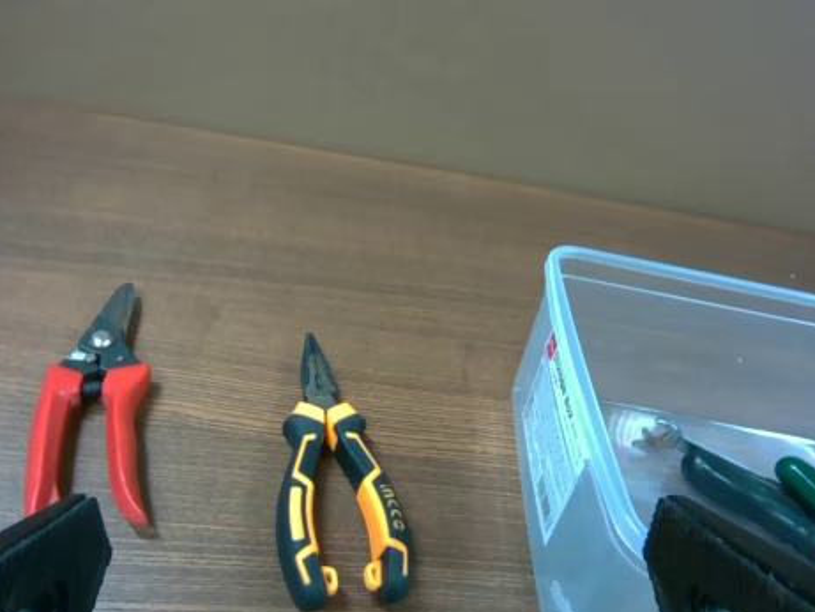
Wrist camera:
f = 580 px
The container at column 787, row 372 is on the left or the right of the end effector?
right
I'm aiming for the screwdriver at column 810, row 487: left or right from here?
right
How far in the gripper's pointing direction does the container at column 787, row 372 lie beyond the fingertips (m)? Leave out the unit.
0.219
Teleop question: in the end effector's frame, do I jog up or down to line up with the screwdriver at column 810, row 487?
down
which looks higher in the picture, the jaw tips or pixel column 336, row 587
the jaw tips
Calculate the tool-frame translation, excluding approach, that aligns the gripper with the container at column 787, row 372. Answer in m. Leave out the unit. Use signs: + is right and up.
(0.240, -0.104)
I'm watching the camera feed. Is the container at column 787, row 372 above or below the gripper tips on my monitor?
above
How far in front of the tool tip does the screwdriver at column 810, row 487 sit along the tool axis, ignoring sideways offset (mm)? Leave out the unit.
157
